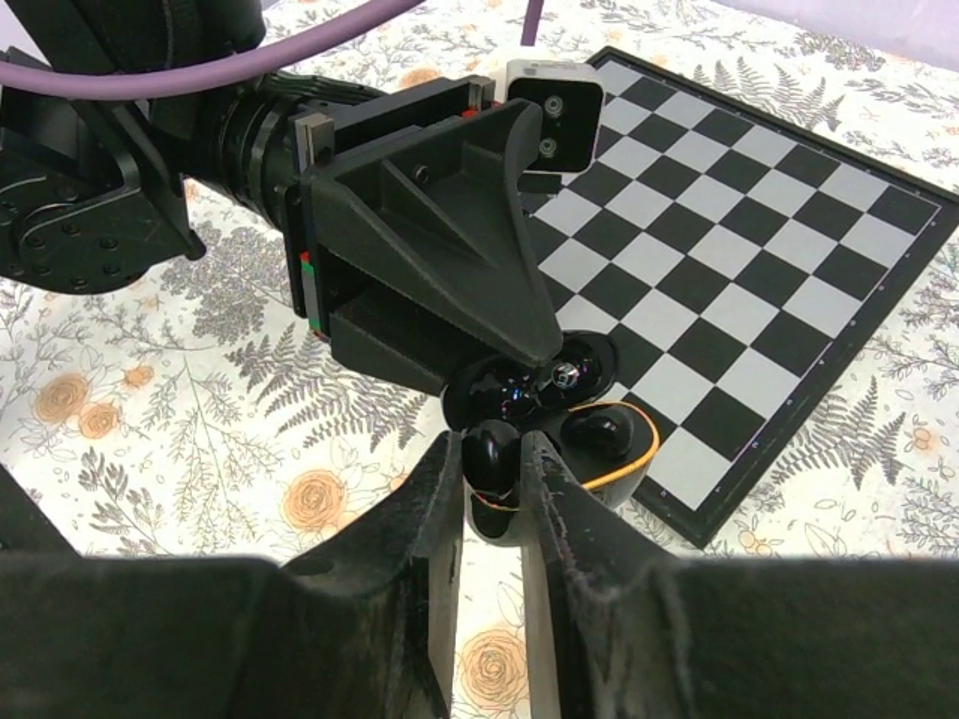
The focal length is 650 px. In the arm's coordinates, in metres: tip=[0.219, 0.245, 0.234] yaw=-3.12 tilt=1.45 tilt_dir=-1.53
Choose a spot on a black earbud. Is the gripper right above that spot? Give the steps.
Black earbud: at (597, 430)
Spot straight below the gripper: (491, 446)
Offset right in the image: about 0.025 m
Offset up in the image: about 0.011 m
Image right, in the arm's axes = (cos(yaw), sin(yaw)) = (cos(-3.12), sin(-3.12)) = (-1.000, -0.022)
Image up, in the arm's axes = (-sin(yaw), cos(yaw)) = (0.022, -1.000)
Move = offset right * image right + offset up * image up = 0.025 * (-1.000, -0.022) + 0.011 * (0.022, -1.000) = (-0.025, -0.012) m
Target = tip + move = (0.219, 0.245) + (-0.025, -0.012) = (0.194, 0.233) m
Length of the move = sqrt((-0.025)^2 + (-0.012)^2) = 0.028 m
Lined up (within 0.02 m)? 0.028 >= 0.02, so no
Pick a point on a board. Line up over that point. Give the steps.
Board: at (737, 243)
Spot straight below the gripper: (491, 446)
Offset right in the image: about 0.139 m
Offset up in the image: about 0.243 m
Image right, in the arm's axes = (cos(yaw), sin(yaw)) = (cos(-3.12), sin(-3.12)) = (-1.000, -0.022)
Image up, in the arm's axes = (-sin(yaw), cos(yaw)) = (0.022, -1.000)
Move = offset right * image right + offset up * image up = 0.139 * (-1.000, -0.022) + 0.243 * (0.022, -1.000) = (-0.134, -0.246) m
Target = tip + move = (0.219, 0.245) + (-0.134, -0.246) = (0.085, -0.001) m
Length of the move = sqrt((-0.134)^2 + (-0.246)^2) = 0.280 m
Lined up already (within 0.02 m)? 0.280 >= 0.02, so no
